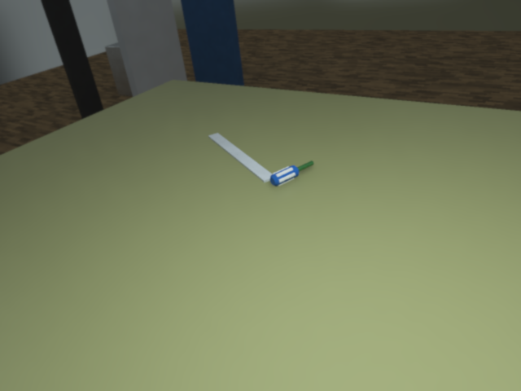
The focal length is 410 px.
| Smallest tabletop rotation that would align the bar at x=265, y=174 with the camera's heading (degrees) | 25 degrees |
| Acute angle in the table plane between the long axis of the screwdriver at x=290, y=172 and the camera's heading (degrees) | 57 degrees |
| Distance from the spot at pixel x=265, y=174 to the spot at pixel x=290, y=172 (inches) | 1.6 inches |
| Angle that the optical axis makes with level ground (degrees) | 32 degrees |
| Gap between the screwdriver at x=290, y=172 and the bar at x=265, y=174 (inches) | 0.3 inches |
